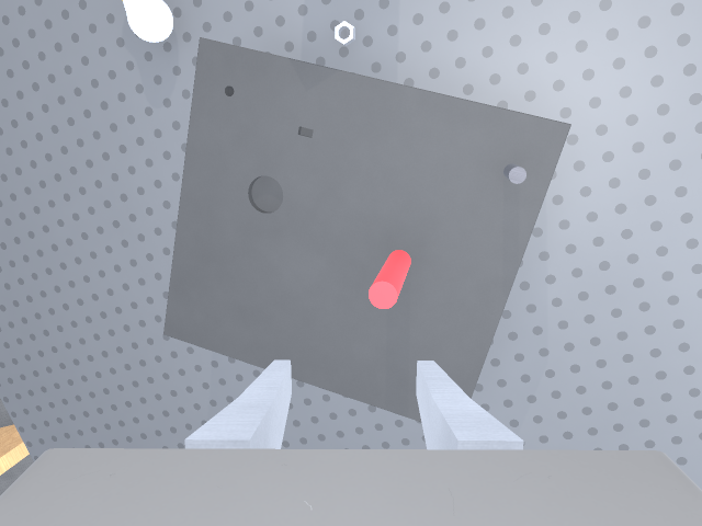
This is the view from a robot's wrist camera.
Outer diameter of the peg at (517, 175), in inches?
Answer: 0.3 inches
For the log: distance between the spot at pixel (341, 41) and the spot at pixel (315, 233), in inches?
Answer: 5.5 inches
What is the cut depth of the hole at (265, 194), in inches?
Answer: 0.2 inches
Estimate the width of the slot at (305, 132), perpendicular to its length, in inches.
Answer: 0.2 inches
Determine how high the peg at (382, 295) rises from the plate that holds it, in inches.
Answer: 2.5 inches
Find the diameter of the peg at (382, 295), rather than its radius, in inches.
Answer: 0.5 inches
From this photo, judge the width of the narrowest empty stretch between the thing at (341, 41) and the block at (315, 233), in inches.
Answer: 0.8 inches
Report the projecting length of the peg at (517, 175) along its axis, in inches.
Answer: 1.1 inches
